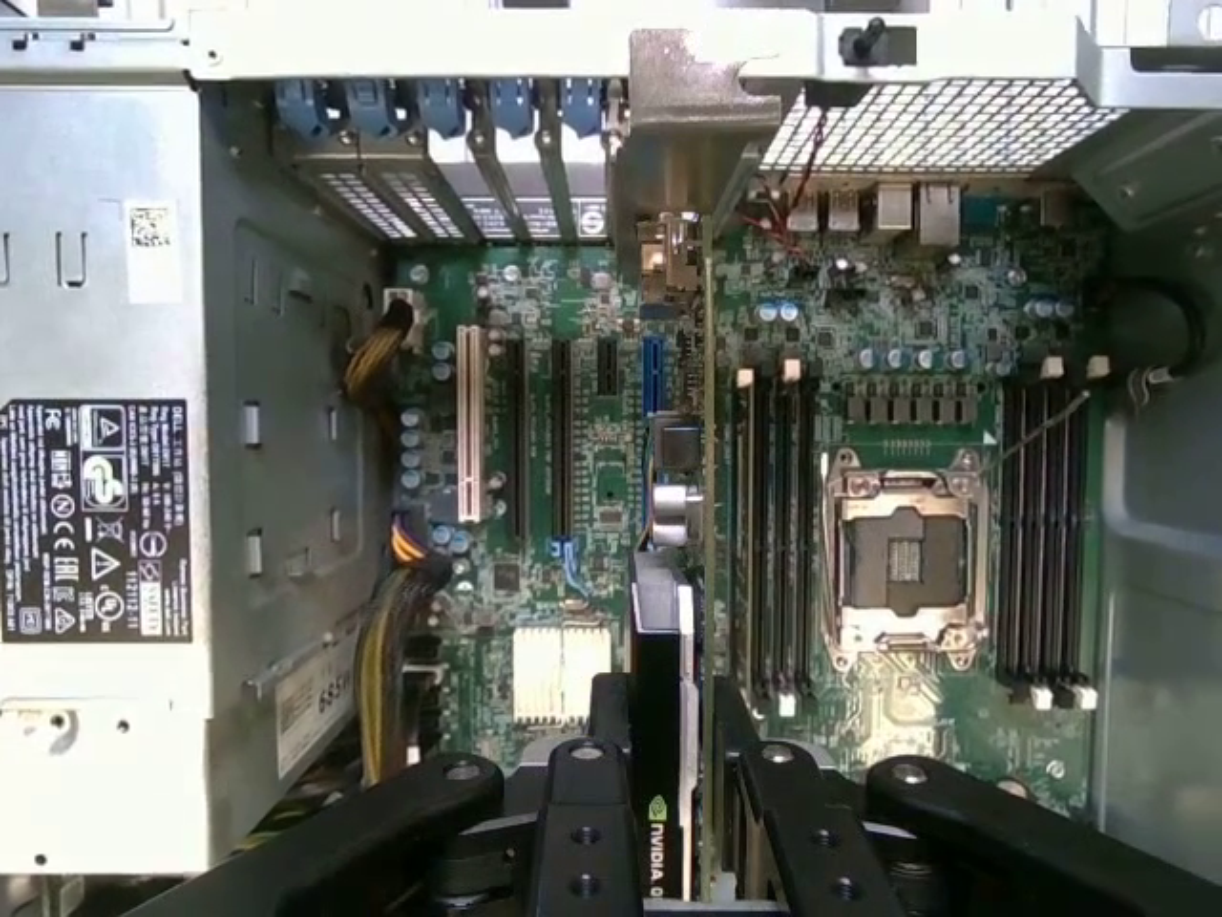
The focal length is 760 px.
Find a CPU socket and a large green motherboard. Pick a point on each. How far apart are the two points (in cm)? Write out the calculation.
CPU socket: pixel (905, 535), depth ~ 34.1 cm
Large green motherboard: pixel (905, 339), depth ~ 33.8 cm
Offset across the image ~ 8.9 cm
Depth offset = 34.1 - 33.8 = 0.3 cm
Straight-line distance = sqrt(offset across the image**2 + depth offset**2) = sqrt(8.9**2 + 0.3**2) = 8.9 cm
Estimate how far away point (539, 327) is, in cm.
33.7
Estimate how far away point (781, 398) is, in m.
0.335
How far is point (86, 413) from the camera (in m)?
0.195
